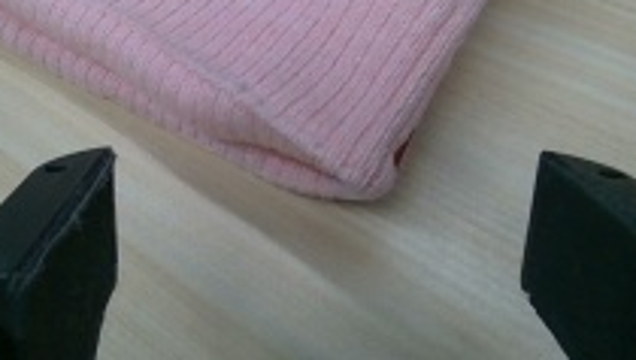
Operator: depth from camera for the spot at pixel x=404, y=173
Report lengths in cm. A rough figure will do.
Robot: 15 centimetres
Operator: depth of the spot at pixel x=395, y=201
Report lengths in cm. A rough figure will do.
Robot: 14 centimetres
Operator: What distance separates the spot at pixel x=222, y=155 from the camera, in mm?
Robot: 150 millimetres
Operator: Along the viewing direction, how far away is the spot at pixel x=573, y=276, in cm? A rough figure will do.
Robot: 9 centimetres
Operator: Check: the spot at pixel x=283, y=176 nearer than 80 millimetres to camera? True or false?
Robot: false
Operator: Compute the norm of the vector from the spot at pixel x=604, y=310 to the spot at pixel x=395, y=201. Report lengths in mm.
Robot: 64 millimetres
